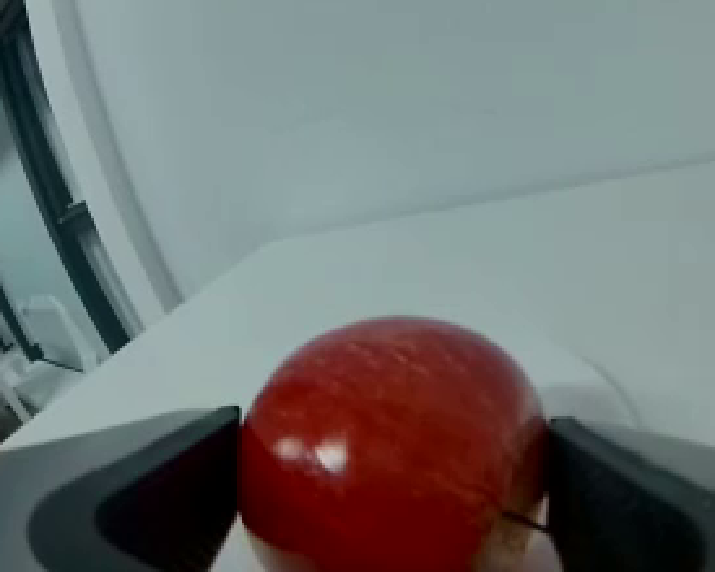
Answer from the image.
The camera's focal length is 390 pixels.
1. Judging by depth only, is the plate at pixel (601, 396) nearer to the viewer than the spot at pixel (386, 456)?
No.
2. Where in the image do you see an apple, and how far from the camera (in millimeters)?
(391, 474), 78 millimeters
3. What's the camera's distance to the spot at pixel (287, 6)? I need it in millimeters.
384 millimeters.
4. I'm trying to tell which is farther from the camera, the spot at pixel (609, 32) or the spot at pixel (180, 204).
The spot at pixel (180, 204).
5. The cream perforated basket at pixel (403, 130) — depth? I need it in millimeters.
I don't see the cream perforated basket anywhere in the frame.
